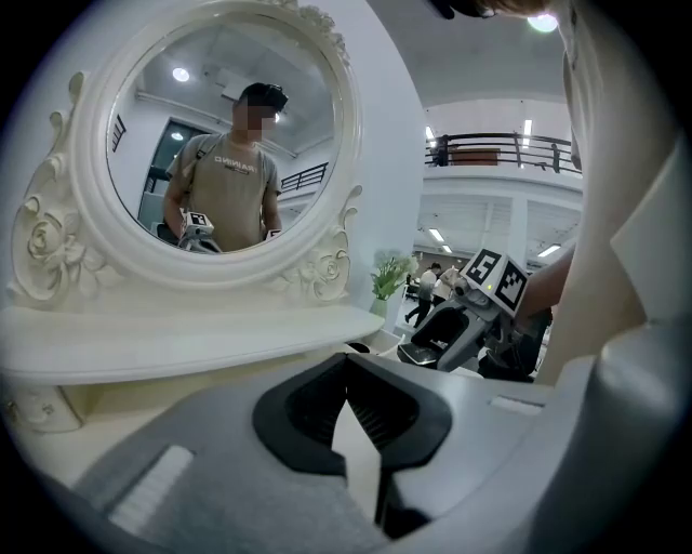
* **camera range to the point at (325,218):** 0.339 metres
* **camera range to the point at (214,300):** 0.217 metres
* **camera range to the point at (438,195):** 2.562 metres
